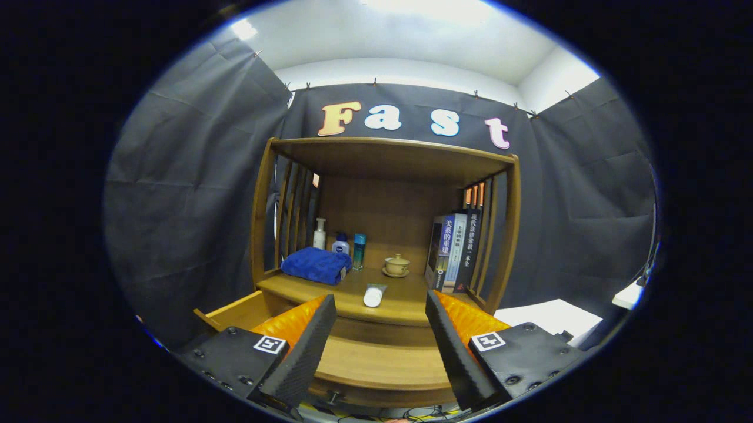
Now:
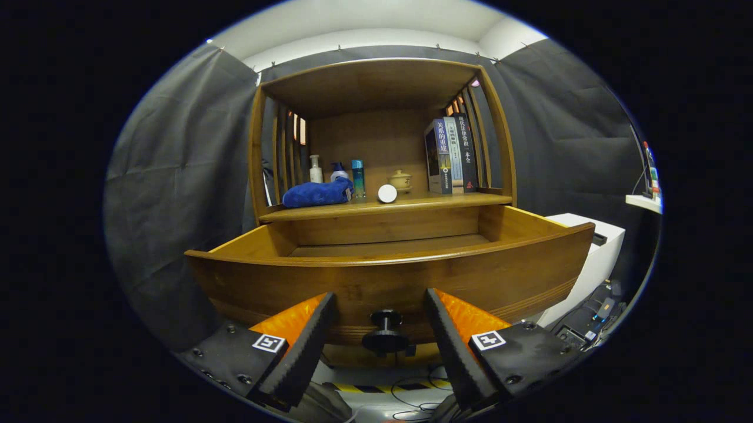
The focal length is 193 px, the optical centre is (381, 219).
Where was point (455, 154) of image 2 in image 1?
[455, 257]
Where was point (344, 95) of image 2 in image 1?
[360, 164]
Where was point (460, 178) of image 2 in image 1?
[453, 280]
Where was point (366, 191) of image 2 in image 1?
[364, 265]
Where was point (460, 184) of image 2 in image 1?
[451, 285]
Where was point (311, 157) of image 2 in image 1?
[317, 220]
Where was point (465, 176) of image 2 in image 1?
[458, 278]
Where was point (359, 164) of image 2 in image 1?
[361, 240]
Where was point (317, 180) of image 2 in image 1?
[320, 245]
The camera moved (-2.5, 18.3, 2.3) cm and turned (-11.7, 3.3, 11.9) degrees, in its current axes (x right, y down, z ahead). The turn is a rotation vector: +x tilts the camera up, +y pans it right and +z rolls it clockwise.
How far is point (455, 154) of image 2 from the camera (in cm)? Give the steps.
Same point in image 1: (455, 257)
Lens distortion: too large to triangulate
Estimated depth ≈ 47.9 cm
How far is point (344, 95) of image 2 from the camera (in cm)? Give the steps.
Same point in image 1: (360, 164)
Lens distortion: too large to triangulate
Estimated depth ≈ 50.2 cm
